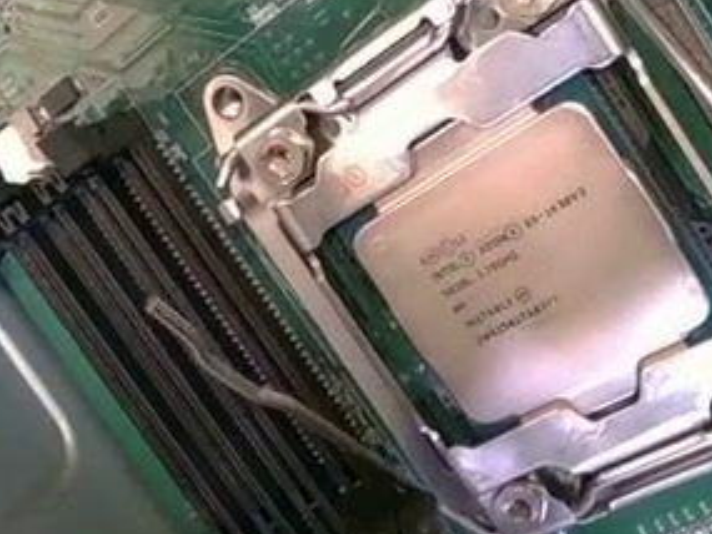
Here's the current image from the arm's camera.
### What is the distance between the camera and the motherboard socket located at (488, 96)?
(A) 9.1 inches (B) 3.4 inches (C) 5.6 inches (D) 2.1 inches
(C)

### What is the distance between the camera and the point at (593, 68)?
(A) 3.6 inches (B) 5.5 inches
(B)

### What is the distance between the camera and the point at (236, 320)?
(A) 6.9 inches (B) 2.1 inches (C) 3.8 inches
(A)

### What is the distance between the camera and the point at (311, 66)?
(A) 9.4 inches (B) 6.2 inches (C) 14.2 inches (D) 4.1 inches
(B)

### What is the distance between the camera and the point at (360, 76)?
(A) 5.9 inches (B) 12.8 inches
(A)

